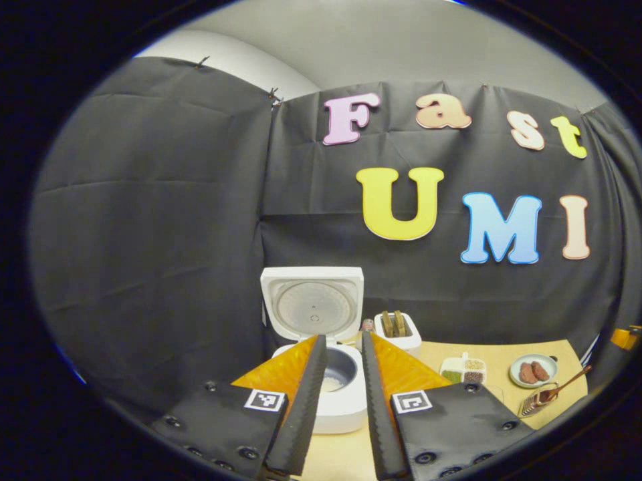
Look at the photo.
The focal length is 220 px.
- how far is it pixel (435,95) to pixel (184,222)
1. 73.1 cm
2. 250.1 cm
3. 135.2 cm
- 3. 135.2 cm
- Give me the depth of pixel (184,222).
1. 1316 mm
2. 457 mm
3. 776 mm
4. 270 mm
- 3. 776 mm
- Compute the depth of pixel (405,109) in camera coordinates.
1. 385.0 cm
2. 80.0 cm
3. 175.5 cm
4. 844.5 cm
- 2. 80.0 cm
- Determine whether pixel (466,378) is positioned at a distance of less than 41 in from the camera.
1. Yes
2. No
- 1. Yes
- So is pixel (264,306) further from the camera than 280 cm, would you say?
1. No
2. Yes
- 1. No
